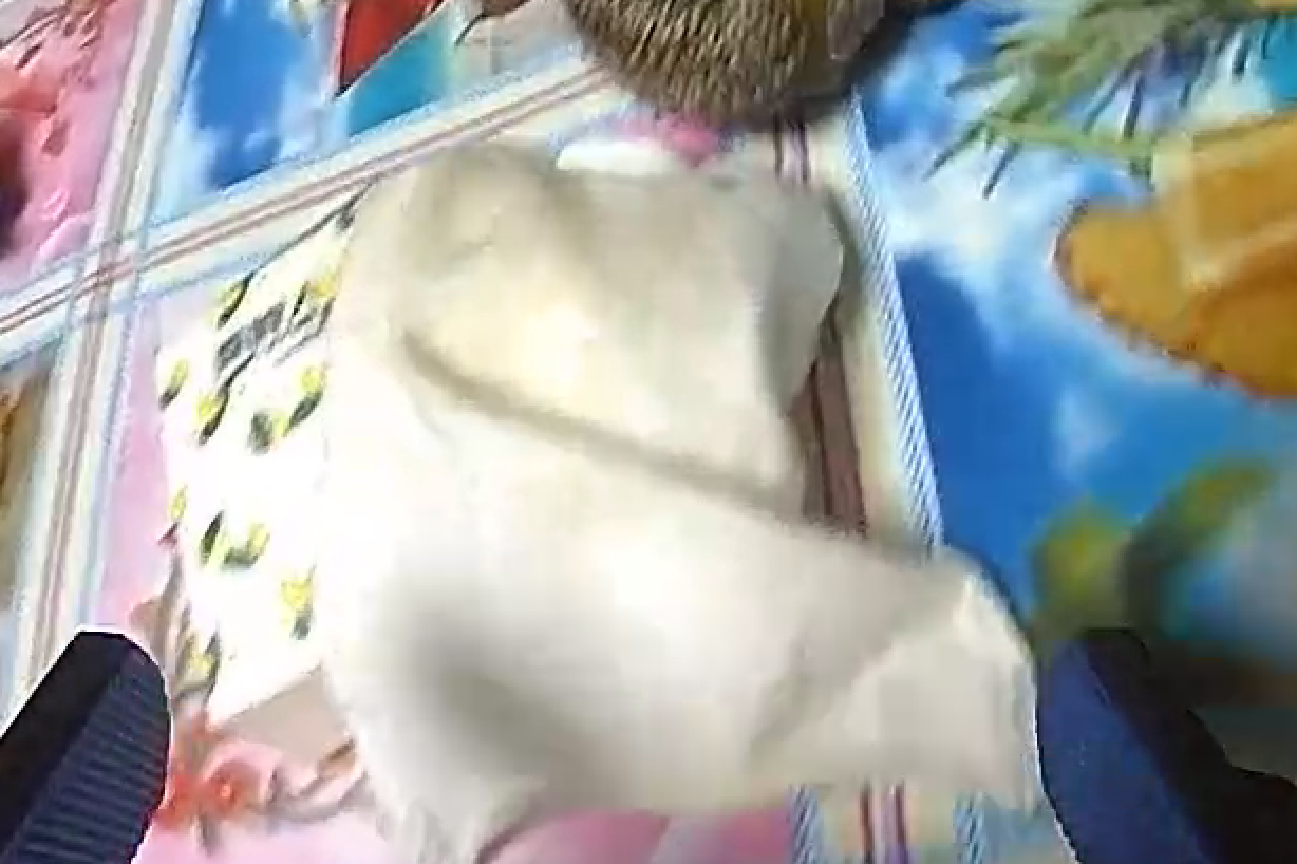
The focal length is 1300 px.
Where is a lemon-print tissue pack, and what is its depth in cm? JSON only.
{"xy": [241, 474], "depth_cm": 18.4}
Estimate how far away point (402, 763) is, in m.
0.152
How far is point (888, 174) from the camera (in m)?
0.184
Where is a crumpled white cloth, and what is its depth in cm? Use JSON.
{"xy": [624, 474], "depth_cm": 14.2}
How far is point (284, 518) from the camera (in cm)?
17.4
